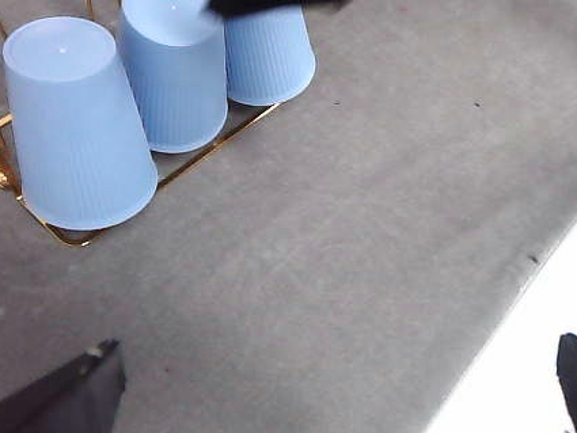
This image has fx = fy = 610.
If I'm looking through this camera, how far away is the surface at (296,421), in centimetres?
Maybe 39.3 centimetres.

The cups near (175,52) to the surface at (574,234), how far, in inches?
Around 13.3 inches, point to point.

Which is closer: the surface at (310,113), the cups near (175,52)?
The cups near (175,52), by the look of it.

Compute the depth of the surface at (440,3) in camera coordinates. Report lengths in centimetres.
It's 62.3 centimetres away.

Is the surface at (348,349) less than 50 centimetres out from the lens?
yes

